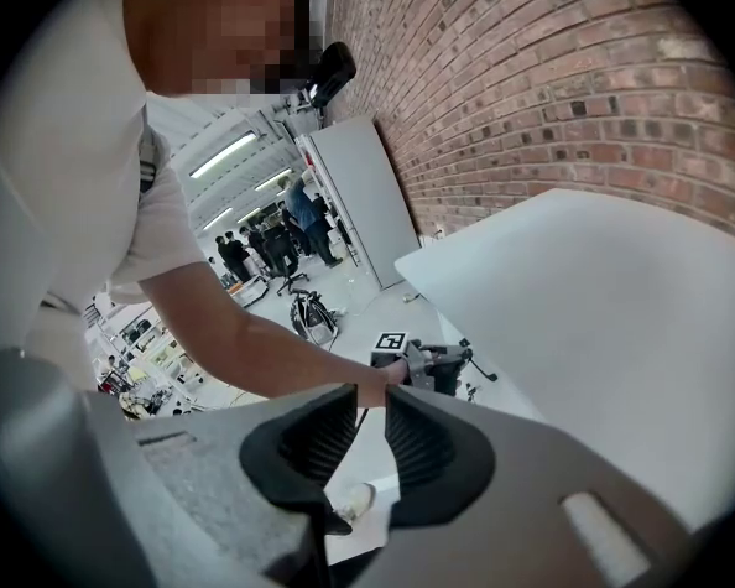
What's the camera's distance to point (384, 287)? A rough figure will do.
180 cm

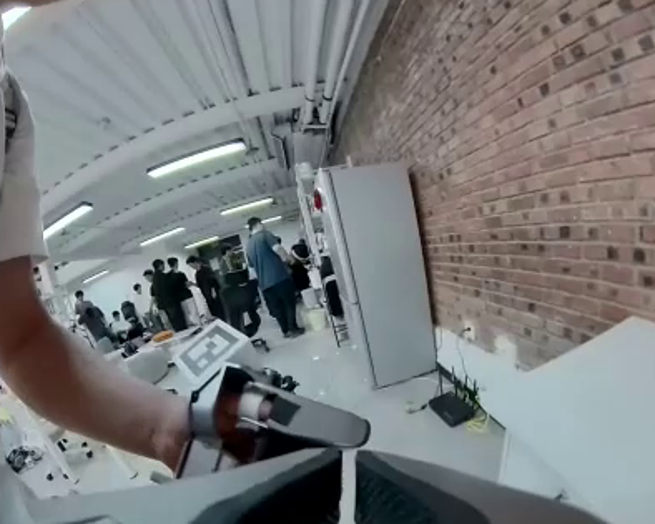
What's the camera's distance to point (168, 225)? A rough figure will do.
473 cm

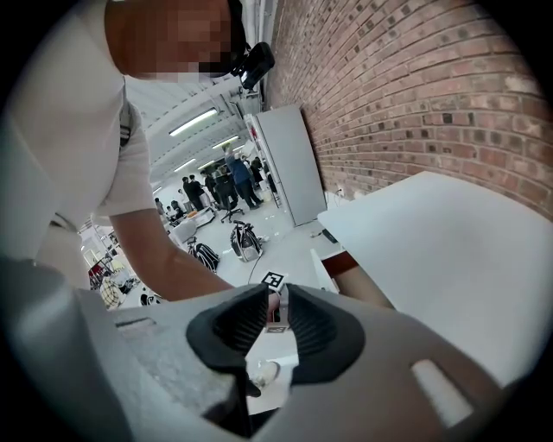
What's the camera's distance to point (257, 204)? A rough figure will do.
330 cm

